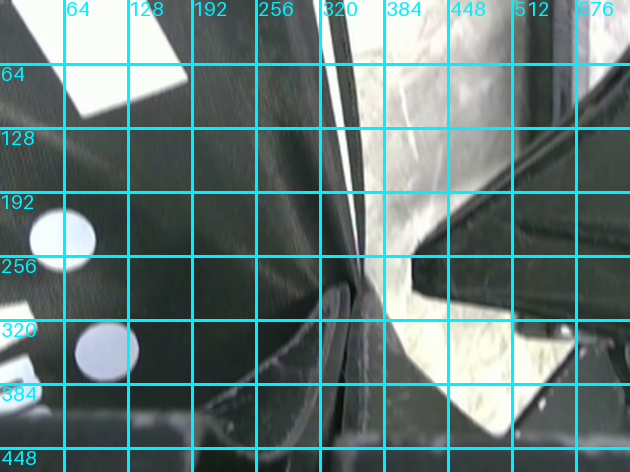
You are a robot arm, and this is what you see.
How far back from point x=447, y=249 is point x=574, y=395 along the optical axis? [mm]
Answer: Approximately 128 mm.
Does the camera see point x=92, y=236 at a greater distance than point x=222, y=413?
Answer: yes
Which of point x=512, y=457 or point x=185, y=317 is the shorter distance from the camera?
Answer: Point x=512, y=457 is in front.
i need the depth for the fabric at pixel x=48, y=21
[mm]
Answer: Around 160 mm.
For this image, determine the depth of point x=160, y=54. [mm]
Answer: 175 mm from the camera.
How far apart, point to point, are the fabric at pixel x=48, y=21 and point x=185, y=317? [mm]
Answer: Straight line: 80 mm.
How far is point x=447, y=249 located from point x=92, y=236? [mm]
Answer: Approximately 89 mm.
